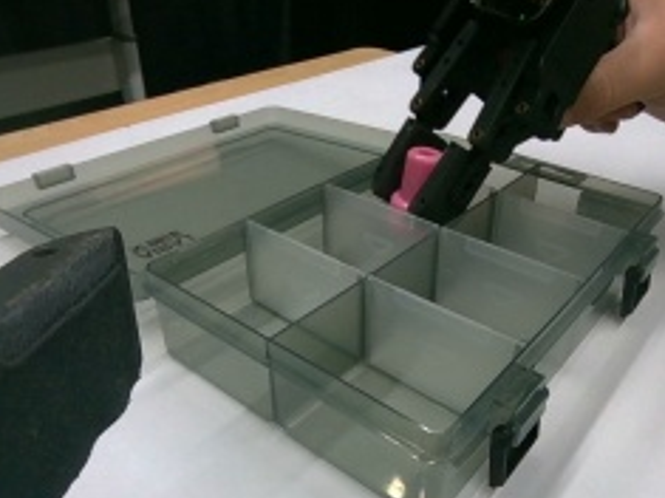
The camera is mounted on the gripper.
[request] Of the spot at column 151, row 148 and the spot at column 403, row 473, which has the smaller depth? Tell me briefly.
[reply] The spot at column 403, row 473 is closer to the camera.
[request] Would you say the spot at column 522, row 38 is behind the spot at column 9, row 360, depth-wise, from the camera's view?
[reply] yes
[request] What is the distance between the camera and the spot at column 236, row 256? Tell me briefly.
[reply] Estimated at 26.1 cm.
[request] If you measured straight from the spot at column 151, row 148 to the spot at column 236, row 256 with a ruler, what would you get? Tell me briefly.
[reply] It's about 17.7 cm.
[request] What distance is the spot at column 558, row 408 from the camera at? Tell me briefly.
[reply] That's 22.0 cm.
